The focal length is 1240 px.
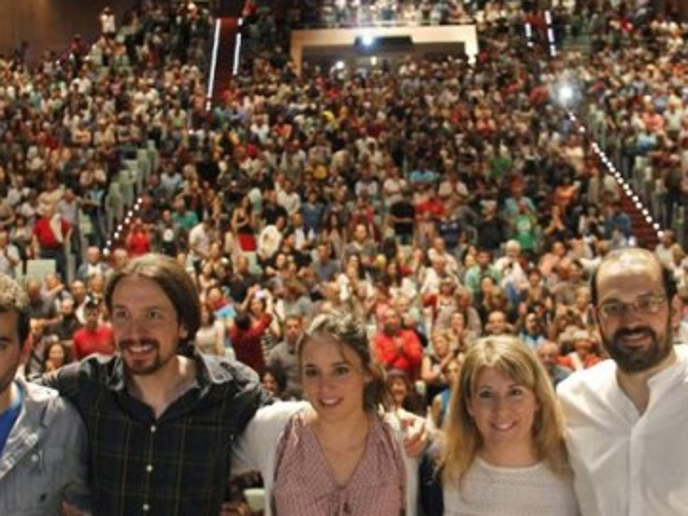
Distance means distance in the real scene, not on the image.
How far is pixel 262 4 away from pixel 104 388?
27185 millimetres

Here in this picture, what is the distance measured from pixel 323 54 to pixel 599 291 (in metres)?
22.5

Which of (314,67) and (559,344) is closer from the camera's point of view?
(559,344)

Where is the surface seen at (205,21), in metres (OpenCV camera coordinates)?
(-2.66, -4.56, 24.16)

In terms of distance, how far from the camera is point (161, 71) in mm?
21238

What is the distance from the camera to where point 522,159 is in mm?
14906

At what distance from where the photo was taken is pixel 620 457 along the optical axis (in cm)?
268

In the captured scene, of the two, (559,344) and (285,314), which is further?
(285,314)

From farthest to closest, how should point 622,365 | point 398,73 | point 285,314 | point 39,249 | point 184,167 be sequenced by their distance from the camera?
point 398,73
point 184,167
point 39,249
point 285,314
point 622,365

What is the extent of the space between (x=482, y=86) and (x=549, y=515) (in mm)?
16754

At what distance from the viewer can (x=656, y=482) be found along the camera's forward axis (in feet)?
8.61

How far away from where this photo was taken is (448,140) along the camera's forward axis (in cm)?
1569

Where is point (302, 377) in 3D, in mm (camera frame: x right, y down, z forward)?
(-95, 277, 2878)

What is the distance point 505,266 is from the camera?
1067 centimetres

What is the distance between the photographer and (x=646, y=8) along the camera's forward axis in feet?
80.0

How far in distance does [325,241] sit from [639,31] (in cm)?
1297

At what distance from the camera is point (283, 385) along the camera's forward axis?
26.1 ft

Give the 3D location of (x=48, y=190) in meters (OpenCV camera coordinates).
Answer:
(-3.22, -0.74, 13.83)

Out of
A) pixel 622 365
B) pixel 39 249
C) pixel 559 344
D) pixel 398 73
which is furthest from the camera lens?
pixel 398 73

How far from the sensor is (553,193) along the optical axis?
13.7 metres

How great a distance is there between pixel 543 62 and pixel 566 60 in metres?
0.47

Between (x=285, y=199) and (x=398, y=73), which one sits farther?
(x=398, y=73)

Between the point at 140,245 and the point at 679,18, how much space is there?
16.7 metres
